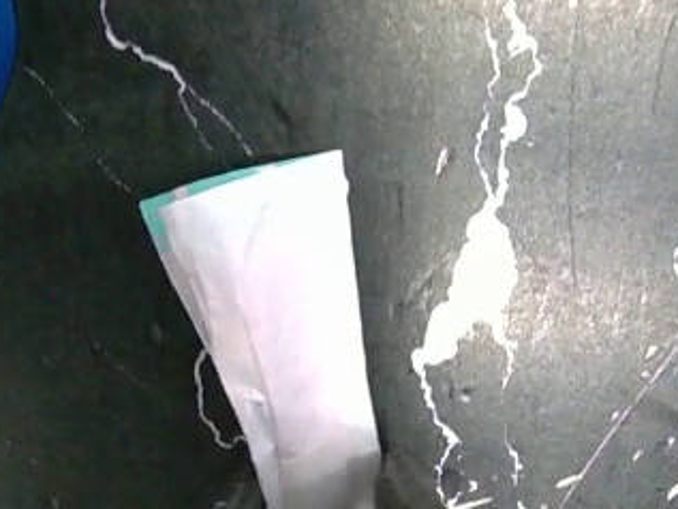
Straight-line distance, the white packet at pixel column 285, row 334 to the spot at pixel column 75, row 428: 4 cm.
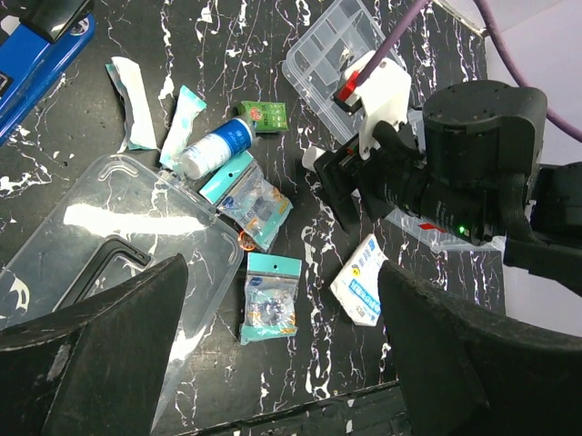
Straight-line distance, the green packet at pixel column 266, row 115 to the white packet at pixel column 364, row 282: 25 cm.
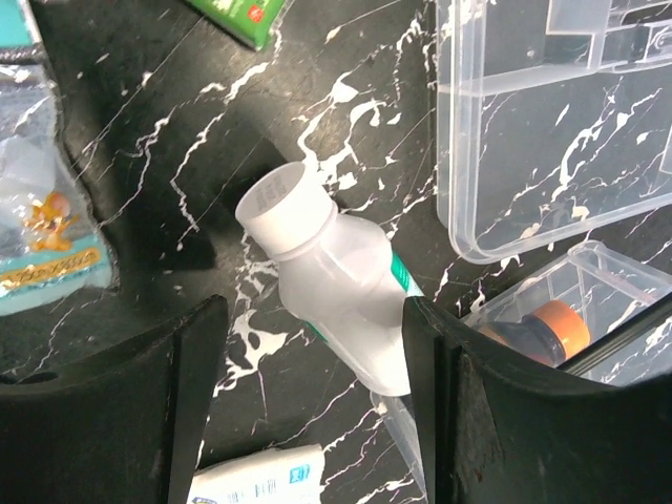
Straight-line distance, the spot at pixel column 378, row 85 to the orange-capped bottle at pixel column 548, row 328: 14 cm.
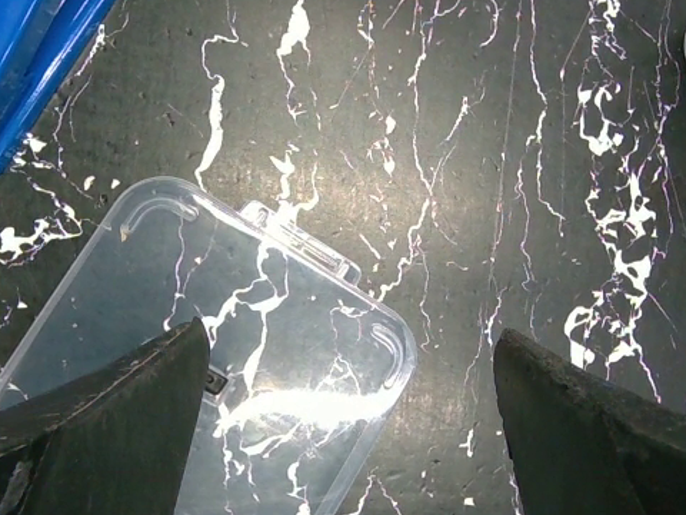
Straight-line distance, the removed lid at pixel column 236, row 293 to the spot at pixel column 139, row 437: 18 cm.
